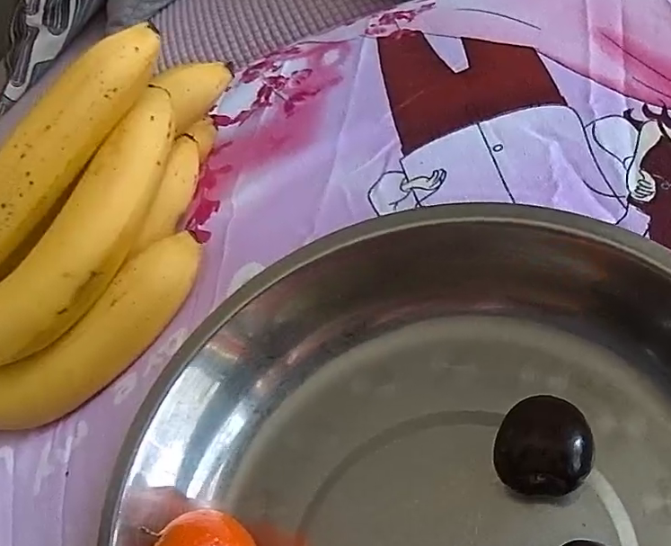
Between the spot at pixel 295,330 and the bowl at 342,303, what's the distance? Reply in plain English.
I get 19 mm.

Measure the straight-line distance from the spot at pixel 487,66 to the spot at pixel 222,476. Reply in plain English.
Straight line: 232 mm.

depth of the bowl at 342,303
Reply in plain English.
193 mm from the camera.

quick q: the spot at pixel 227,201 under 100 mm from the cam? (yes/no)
no

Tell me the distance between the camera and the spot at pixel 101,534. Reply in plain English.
Somewhere near 163 mm.

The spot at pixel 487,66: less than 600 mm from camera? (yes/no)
yes

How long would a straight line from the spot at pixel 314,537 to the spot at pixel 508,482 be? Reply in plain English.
I'd say 69 mm.

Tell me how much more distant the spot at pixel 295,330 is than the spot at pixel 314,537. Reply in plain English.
26 mm.

